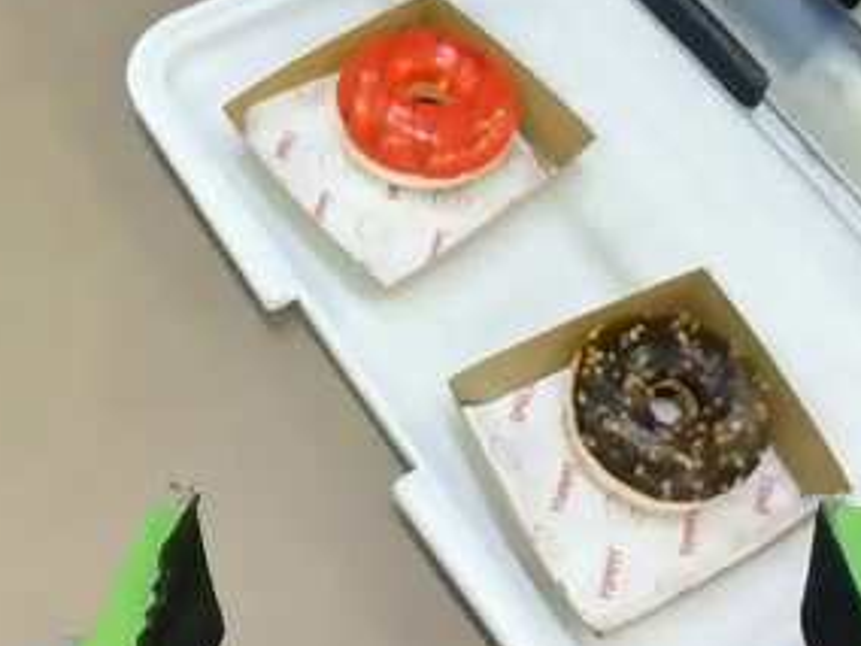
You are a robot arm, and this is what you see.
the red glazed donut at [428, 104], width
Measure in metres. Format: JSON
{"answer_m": 0.090}
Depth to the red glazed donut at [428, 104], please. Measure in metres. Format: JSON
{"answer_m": 0.542}
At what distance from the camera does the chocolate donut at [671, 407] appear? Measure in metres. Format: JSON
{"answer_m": 0.483}
